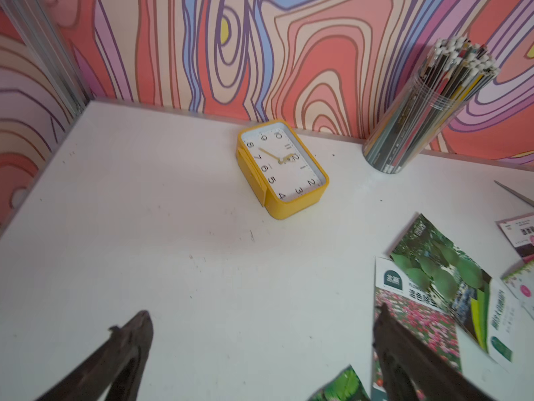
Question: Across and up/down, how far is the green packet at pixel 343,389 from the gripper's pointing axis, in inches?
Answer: Right by 3.7 inches, down by 7.8 inches

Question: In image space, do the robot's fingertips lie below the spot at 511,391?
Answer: No

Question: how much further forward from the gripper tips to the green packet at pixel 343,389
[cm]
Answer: 6.8 centimeters

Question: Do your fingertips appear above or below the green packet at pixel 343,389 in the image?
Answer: Above

